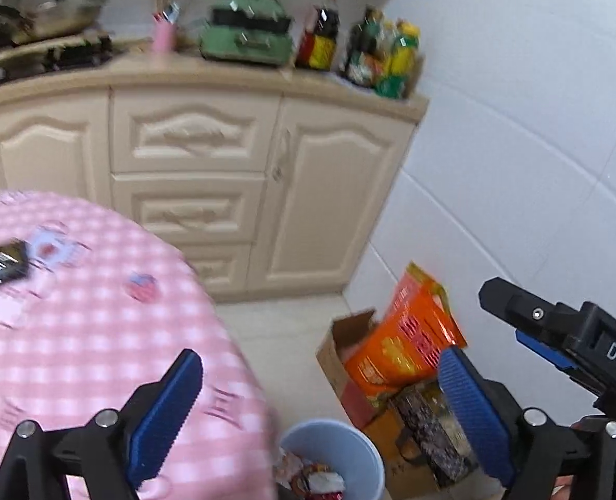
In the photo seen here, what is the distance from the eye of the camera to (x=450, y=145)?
763 millimetres

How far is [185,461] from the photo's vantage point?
0.471ft

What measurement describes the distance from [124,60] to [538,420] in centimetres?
98.5

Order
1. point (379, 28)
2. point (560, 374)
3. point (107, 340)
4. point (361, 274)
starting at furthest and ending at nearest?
point (361, 274) > point (379, 28) > point (560, 374) > point (107, 340)

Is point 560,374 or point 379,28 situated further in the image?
point 379,28

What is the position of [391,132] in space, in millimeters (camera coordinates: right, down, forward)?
(238, -339, 857)

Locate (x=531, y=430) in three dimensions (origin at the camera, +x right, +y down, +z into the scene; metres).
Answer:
(0.056, 0.045, 0.056)

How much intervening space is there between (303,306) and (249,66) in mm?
867

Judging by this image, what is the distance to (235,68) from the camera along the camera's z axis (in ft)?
2.204

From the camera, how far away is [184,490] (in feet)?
0.425

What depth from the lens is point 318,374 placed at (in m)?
1.009

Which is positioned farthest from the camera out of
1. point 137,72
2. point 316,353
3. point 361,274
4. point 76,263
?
point 361,274

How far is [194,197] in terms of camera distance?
796mm

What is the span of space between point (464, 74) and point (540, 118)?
26.6 cm

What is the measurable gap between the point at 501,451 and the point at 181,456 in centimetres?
16.5

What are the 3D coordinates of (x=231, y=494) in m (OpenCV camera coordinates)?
(-0.044, 0.134, 0.135)

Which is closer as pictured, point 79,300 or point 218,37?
point 79,300

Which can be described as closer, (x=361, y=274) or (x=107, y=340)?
(x=107, y=340)

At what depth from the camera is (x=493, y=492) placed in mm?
568

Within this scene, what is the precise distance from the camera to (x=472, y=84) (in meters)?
0.662

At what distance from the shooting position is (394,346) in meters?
0.833

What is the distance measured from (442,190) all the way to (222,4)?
78.2cm

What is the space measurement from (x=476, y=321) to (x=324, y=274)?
1.974 feet
